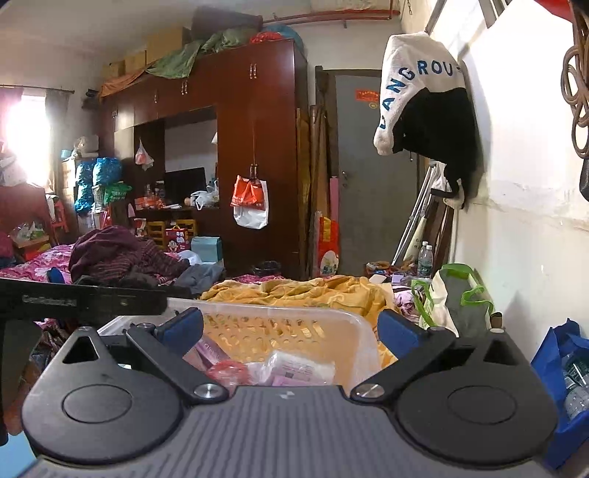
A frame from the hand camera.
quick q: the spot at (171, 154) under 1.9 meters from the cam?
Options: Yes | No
No
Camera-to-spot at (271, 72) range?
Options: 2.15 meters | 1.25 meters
2.15 meters
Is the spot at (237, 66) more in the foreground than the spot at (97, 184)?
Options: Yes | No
Yes
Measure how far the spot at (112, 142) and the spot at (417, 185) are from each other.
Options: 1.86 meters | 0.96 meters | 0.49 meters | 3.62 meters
3.62 meters
